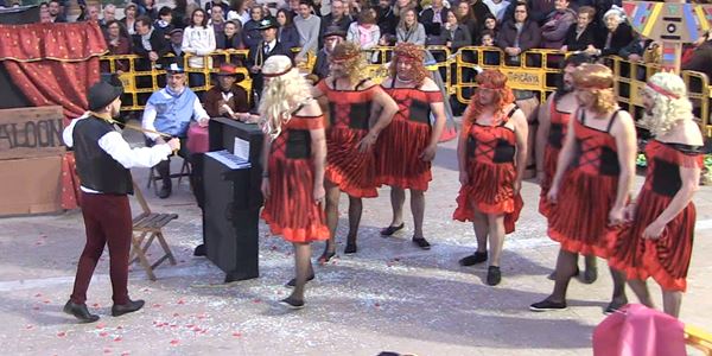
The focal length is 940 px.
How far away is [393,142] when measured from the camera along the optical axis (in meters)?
7.88

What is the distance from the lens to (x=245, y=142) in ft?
23.4

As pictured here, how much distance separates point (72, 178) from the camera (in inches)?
361

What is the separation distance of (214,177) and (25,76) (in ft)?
9.57

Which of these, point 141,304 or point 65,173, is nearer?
point 141,304

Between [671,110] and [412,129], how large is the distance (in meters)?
2.78

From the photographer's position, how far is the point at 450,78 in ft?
45.7

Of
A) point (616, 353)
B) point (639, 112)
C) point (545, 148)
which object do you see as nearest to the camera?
point (616, 353)

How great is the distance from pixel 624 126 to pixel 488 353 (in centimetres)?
164

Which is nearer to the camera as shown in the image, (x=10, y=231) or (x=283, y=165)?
(x=283, y=165)

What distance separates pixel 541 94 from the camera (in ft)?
43.0

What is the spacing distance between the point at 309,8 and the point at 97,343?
841cm

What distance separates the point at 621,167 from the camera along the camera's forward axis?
586 centimetres

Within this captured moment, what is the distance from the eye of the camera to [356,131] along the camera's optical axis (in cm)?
757

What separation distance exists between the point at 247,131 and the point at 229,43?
702 cm

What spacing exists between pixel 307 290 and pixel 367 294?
45cm

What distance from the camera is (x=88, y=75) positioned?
30.7 feet

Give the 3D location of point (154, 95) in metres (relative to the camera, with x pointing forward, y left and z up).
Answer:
(9.66, 2.06, 0.84)

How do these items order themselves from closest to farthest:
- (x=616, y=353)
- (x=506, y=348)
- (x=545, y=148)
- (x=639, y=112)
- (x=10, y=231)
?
(x=616, y=353)
(x=506, y=348)
(x=545, y=148)
(x=10, y=231)
(x=639, y=112)

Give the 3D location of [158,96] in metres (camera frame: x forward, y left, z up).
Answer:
(9.66, 2.02, 0.83)

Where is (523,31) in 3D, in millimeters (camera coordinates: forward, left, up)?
(13000, -2311, 2017)

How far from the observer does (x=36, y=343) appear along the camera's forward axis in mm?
6141

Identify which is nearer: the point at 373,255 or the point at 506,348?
the point at 506,348
